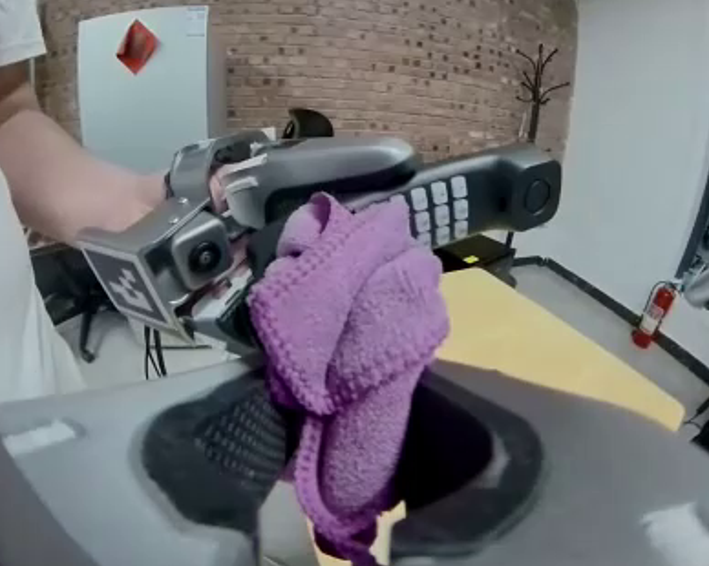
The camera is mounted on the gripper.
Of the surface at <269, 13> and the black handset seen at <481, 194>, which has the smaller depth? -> The black handset seen at <481, 194>.
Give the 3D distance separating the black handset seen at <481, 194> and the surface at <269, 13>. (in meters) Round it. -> 1.64 meters.
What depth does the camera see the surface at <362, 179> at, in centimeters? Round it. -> 12 centimeters.
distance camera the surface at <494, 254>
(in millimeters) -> 1383 millimeters.
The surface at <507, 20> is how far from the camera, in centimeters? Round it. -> 119 centimeters.
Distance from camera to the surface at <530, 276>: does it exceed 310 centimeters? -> No.
